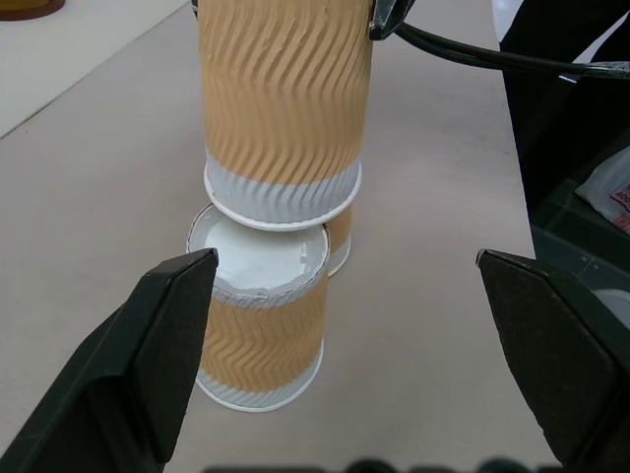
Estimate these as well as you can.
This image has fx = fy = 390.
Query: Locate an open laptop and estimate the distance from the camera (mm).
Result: Open laptop not found.
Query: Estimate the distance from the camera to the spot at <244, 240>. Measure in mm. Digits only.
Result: 139
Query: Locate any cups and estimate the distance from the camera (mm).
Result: <280, 149>, 119 millimeters
